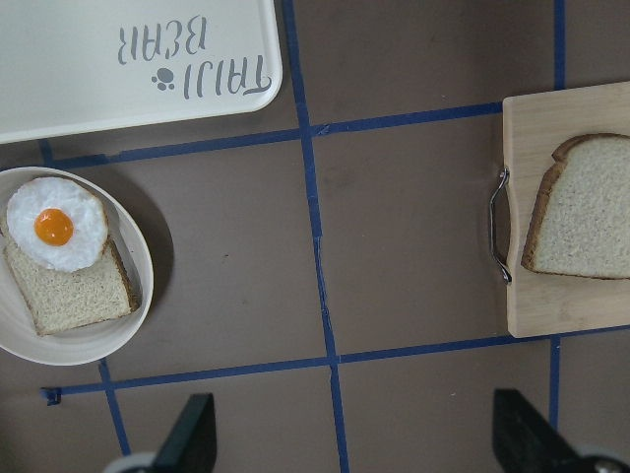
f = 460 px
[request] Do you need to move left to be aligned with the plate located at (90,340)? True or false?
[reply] True.
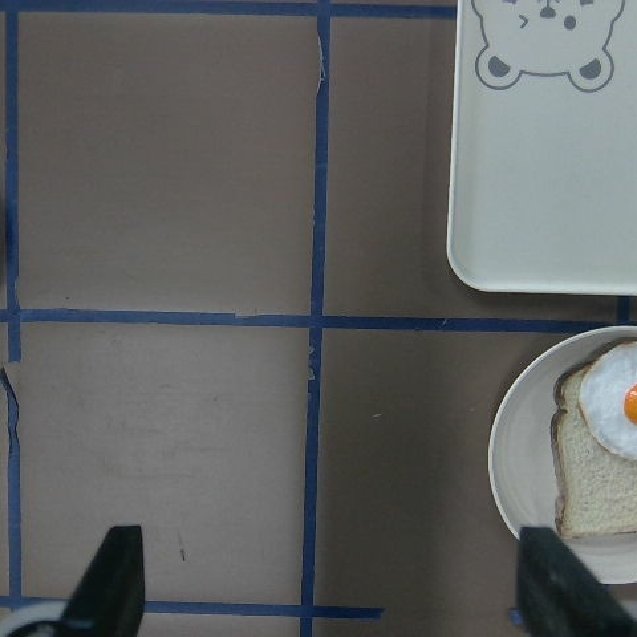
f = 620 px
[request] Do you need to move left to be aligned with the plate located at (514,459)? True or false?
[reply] False.
